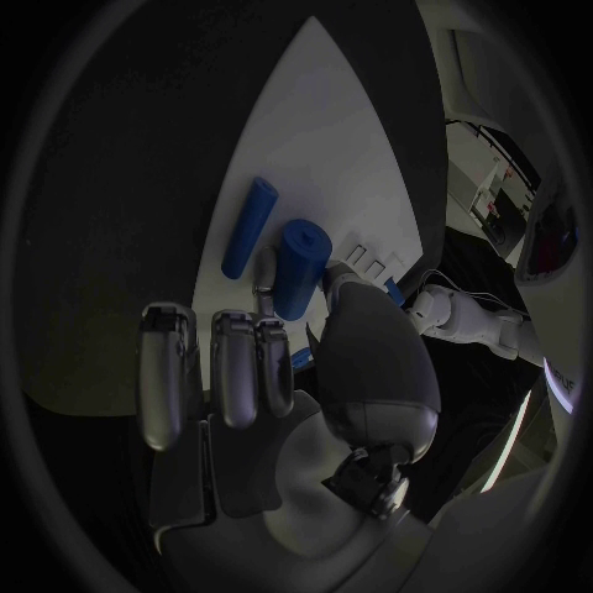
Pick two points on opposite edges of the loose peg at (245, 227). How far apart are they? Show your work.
True size: about 1.4 cm
Edges: (235, 223), (259, 234)
Apparent size = sqrt((259 - 235)^2 + (234 - 223)^2) = 26 px
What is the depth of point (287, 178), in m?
0.087
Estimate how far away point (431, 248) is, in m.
0.321
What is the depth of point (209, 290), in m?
0.116
